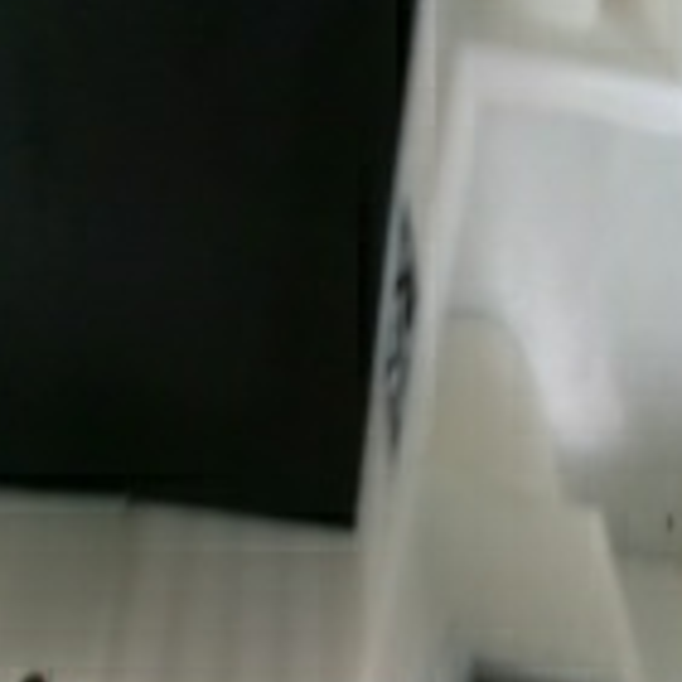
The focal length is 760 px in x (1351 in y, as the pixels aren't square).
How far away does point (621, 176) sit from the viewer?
136mm

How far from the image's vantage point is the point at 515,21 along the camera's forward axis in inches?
4.14

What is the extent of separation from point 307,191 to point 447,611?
0.052m

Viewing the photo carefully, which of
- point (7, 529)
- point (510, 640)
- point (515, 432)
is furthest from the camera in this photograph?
point (7, 529)

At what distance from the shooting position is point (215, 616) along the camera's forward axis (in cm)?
14.5

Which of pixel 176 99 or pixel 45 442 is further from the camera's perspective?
pixel 45 442

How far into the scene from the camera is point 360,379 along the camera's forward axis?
5.85 inches

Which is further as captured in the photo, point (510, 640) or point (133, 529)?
point (133, 529)

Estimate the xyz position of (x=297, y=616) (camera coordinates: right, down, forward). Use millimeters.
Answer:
(-8, 30, 147)

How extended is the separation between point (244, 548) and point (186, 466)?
0.015 meters

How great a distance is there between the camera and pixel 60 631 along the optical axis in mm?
139

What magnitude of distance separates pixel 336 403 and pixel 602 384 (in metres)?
0.052

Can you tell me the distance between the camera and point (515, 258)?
0.459 feet

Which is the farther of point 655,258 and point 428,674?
point 655,258

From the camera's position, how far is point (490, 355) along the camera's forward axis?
13.8 centimetres

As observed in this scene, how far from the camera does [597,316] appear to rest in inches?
5.68

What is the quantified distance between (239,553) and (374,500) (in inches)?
1.15

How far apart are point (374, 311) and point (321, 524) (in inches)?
1.21

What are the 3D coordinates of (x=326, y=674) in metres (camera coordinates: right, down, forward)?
(-0.003, 0.035, 0.142)

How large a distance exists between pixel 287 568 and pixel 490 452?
0.047 m

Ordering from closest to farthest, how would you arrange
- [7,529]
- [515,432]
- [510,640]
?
[510,640], [515,432], [7,529]

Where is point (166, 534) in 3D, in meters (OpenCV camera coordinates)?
(-0.035, 0.022, 0.153)

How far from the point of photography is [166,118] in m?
0.131
